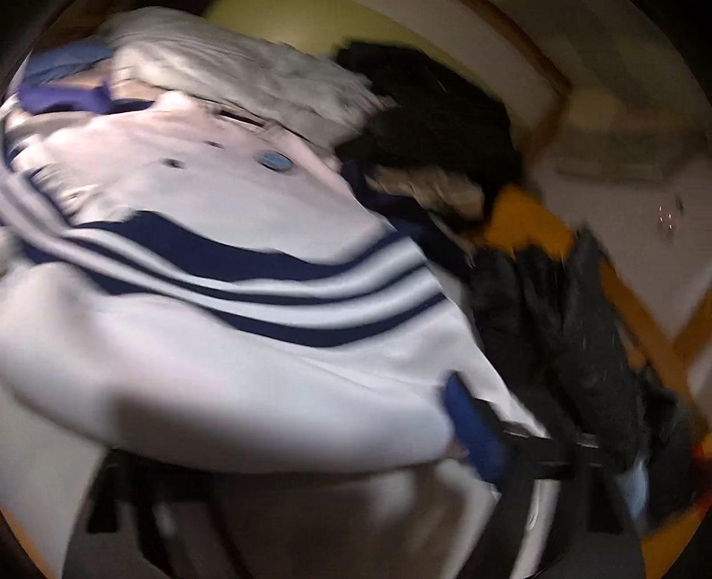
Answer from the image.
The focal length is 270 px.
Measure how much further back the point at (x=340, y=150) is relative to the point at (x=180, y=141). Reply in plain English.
The gap is 0.293 m.
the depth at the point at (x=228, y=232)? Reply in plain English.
Depth: 0.173 m.
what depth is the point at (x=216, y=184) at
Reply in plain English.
Approximately 0.216 m.
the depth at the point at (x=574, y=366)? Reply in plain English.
That's 0.161 m.
